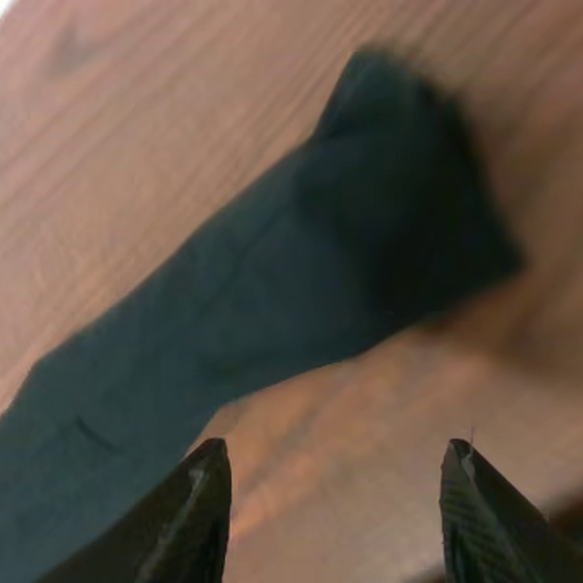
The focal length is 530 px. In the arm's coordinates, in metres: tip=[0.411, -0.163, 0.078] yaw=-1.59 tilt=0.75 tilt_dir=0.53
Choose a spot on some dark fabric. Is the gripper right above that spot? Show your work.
Dark fabric: pixel (358, 242)
Spot straight below the gripper: (454, 442)
Offset right in the image ~ -0.029 m
Offset up in the image ~ 0.069 m
Image right, in the arm's axes = (cos(yaw), sin(yaw)) = (cos(-1.59), sin(-1.59)) = (-0.019, -1.000)
Image up, in the arm's axes = (-sin(yaw), cos(yaw)) = (1.000, -0.019)
Move = offset right * image right + offset up * image up = -0.029 * (-0.019, -1.000) + 0.069 * (1.000, -0.019) = (0.070, 0.028) m
New position = tip + move = (0.411, -0.163) + (0.070, 0.028) = (0.481, -0.135) m
Distance to move = sqrt(0.070**2 + 0.028**2) = 0.075 m
Lined up (within 0.02 m)? 0.075 >= 0.02, so no
